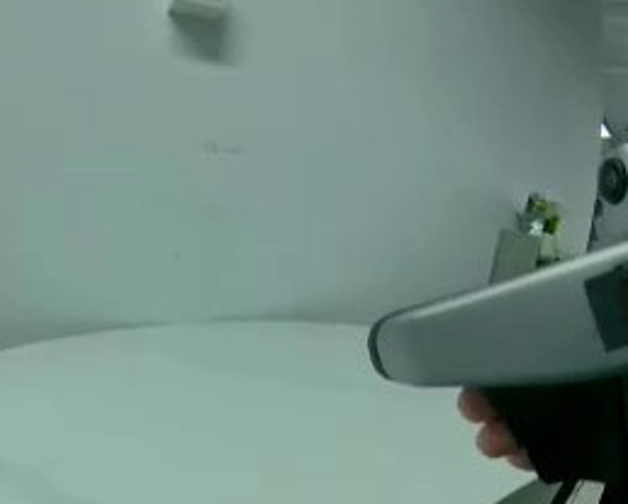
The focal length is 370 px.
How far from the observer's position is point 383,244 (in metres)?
0.91

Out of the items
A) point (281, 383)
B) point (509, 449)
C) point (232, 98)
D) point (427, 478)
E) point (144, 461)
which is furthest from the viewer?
point (232, 98)

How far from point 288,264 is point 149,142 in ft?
1.13

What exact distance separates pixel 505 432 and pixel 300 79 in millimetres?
717

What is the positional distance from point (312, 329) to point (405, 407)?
0.983 feet

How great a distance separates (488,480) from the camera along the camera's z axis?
0.32 meters

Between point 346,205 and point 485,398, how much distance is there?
706 millimetres

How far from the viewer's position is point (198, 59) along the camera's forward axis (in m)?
0.61

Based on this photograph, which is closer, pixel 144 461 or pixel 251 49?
pixel 144 461

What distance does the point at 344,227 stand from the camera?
32.87 inches

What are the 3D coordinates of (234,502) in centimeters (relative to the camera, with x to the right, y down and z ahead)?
(-4.8, 18.0, 22.1)

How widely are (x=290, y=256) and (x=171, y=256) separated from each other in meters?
0.25

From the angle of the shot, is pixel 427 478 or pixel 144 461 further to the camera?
pixel 427 478

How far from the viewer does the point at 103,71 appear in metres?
0.52

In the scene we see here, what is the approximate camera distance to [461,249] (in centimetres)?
110.7

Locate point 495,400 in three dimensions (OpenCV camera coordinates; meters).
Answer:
(0.073, 0.052, 0.138)

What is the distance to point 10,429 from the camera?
0.23 meters

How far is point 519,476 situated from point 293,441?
0.796 feet

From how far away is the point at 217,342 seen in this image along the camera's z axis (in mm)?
558

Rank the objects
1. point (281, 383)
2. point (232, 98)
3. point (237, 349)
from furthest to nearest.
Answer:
point (232, 98), point (237, 349), point (281, 383)

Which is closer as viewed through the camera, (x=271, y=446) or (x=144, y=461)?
(x=144, y=461)

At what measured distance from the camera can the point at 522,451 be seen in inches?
5.42

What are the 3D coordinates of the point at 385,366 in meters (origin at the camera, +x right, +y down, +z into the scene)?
(0.026, 0.038, 0.128)
